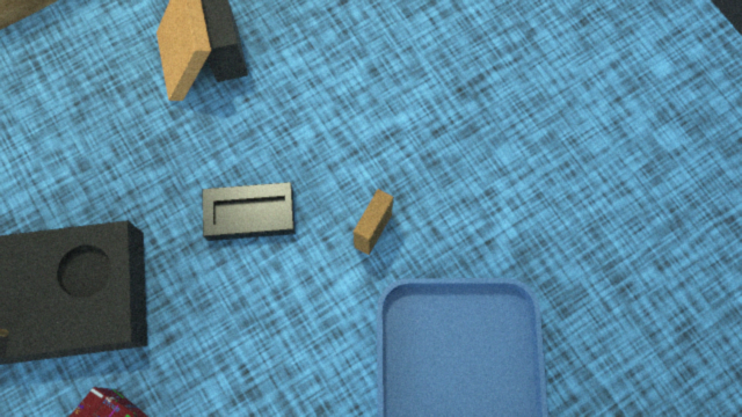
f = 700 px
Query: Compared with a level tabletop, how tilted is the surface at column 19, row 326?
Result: 0 degrees
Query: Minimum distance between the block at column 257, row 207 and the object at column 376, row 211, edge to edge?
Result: 62 mm
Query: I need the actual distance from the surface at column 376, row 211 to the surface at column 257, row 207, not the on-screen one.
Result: 134 mm
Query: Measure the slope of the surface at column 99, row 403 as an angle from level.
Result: 31 degrees
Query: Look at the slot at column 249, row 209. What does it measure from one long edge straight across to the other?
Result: 25 mm
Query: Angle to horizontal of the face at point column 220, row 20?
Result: 0 degrees
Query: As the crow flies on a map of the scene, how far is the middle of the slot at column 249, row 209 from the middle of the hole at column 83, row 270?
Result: 164 mm
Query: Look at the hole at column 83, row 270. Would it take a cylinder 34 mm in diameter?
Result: Yes
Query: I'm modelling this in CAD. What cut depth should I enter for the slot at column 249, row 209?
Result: 9 mm
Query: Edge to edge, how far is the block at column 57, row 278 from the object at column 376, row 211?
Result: 214 mm
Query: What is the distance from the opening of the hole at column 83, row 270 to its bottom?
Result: 12 mm
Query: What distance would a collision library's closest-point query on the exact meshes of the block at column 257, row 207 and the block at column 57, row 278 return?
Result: 65 mm
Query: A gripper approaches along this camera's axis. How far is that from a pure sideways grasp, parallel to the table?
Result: 74 degrees
